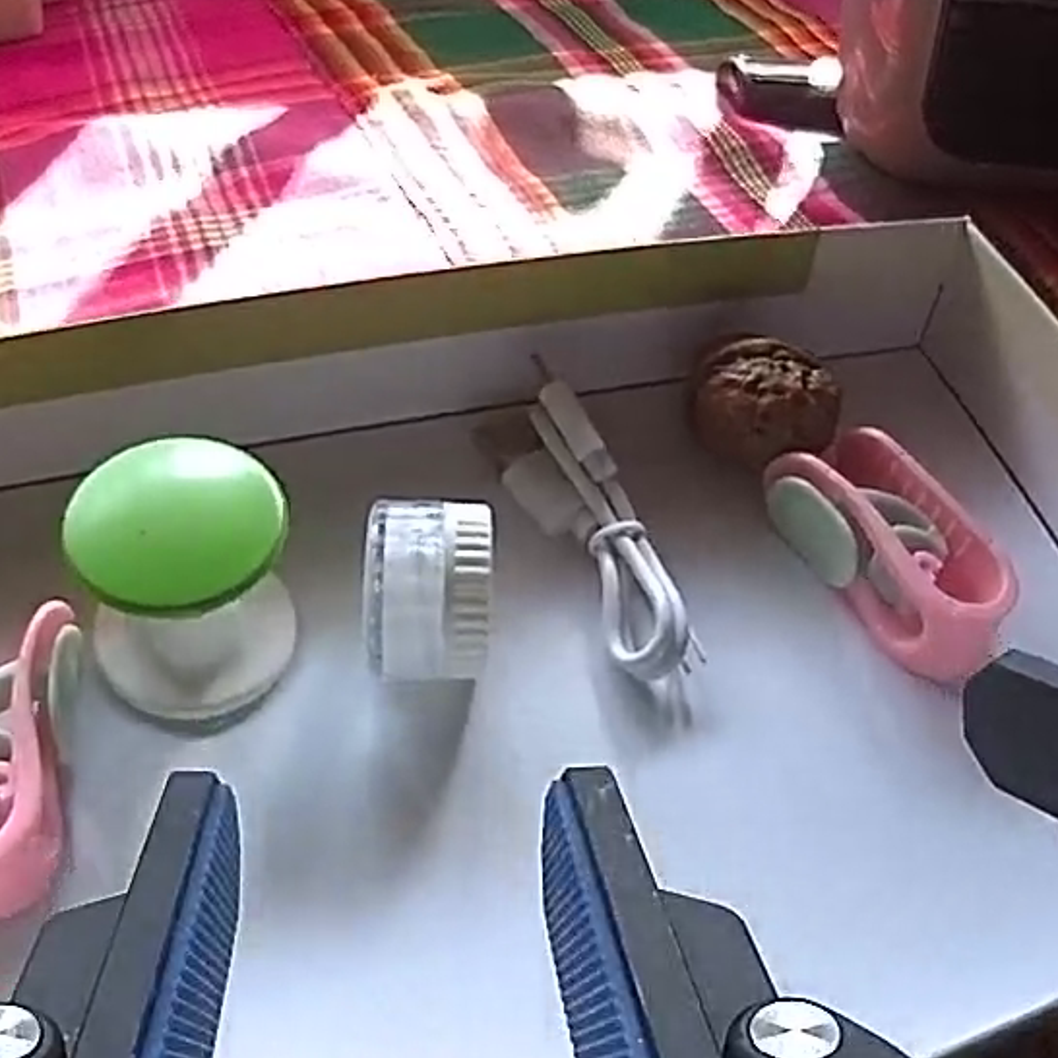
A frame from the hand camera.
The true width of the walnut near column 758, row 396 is 0.03 m.
